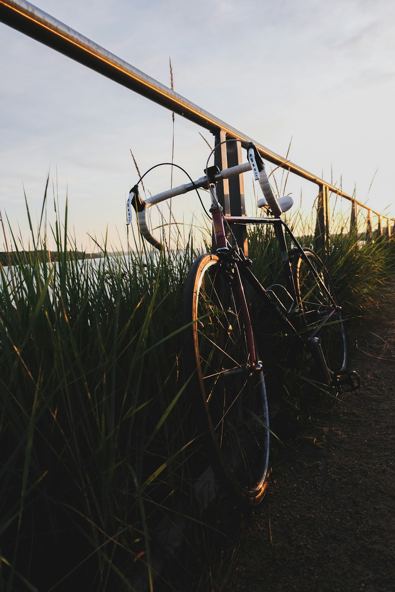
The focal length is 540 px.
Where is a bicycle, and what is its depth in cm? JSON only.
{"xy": [237, 338], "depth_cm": 150.6}
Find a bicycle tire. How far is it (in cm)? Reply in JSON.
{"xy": [226, 382], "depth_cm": 148.5}
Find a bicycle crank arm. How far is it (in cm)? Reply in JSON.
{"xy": [331, 376], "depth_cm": 189.8}
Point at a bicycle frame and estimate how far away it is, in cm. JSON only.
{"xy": [258, 286], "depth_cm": 157.1}
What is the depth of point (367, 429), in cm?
172.9
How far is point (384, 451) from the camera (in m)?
1.596
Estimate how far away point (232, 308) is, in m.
1.486
